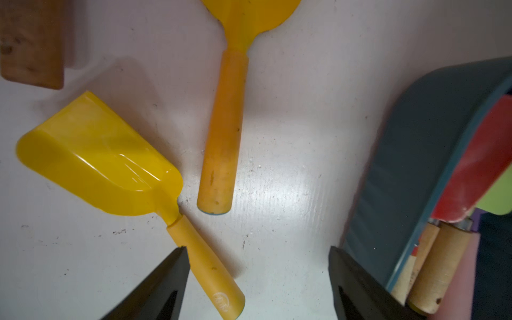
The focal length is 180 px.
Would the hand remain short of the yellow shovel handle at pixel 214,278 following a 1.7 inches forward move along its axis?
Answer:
No.
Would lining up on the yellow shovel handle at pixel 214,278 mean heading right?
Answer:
No.
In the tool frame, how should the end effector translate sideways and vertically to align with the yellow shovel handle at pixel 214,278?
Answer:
Left: 1.5 inches, down: 2.8 inches.
